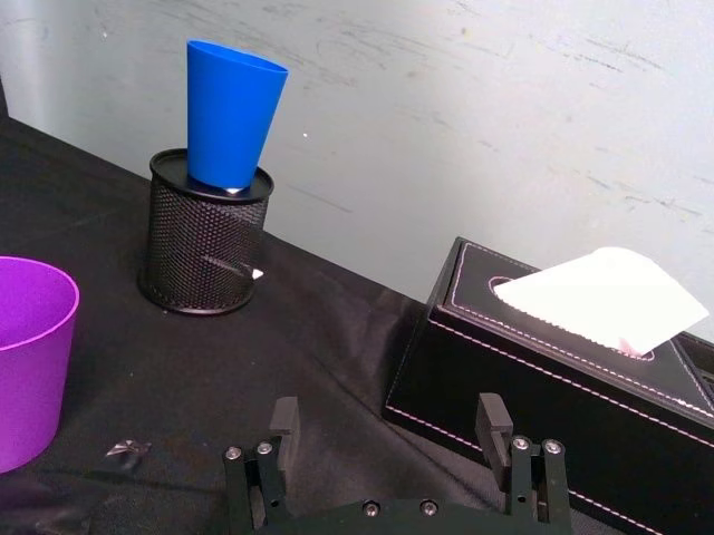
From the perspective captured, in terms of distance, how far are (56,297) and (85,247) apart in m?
0.179

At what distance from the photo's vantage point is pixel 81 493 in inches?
7.71

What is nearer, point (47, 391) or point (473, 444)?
point (47, 391)

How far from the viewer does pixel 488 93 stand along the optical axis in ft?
1.918

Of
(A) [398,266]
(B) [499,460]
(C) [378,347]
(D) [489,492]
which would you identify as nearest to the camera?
(B) [499,460]

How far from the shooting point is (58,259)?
332 mm

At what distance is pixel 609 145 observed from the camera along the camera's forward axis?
1.835ft

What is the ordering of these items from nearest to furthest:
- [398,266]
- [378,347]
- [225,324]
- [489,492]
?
[489,492]
[225,324]
[378,347]
[398,266]

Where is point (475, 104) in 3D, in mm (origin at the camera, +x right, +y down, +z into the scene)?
(163, -224, 595)

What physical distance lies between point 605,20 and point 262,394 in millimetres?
563

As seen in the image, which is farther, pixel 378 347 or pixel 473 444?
pixel 378 347

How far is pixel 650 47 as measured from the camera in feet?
1.665

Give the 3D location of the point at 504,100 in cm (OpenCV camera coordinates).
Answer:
(19.8, -22.3, 58.1)

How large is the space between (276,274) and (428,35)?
0.403m

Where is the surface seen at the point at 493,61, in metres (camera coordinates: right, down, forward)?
(0.179, -0.270, 0.569)

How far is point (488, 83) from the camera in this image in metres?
0.580

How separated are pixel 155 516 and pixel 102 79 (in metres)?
0.837

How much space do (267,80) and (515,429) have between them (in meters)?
0.260

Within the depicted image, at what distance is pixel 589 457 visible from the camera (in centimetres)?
26.0

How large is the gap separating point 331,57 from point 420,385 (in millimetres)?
530

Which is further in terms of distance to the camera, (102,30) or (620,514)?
(102,30)

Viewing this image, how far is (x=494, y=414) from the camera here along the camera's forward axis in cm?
15.0

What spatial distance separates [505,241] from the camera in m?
0.653
